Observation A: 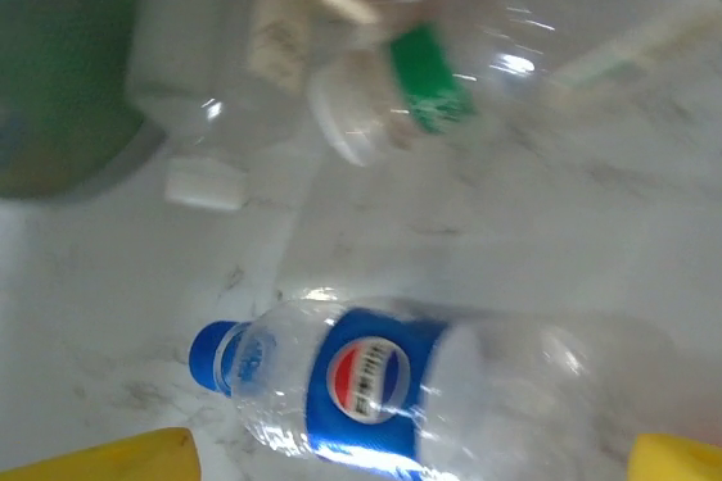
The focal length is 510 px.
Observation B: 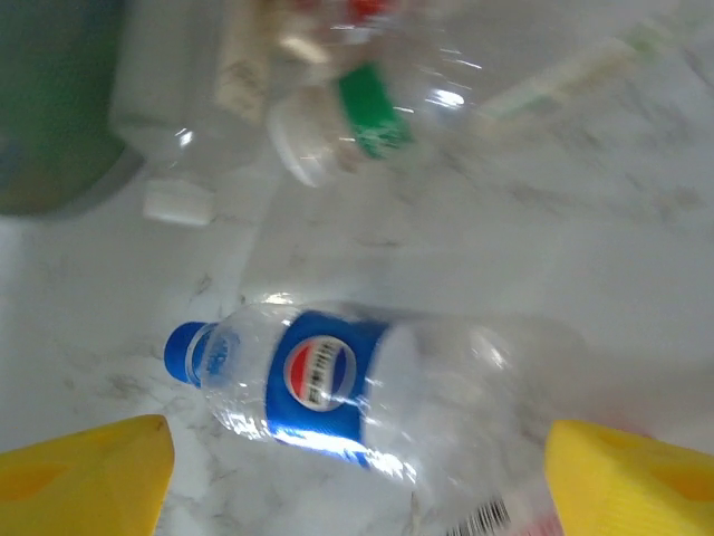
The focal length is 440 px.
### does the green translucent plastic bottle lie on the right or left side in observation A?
Left

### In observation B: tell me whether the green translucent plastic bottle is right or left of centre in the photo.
Left

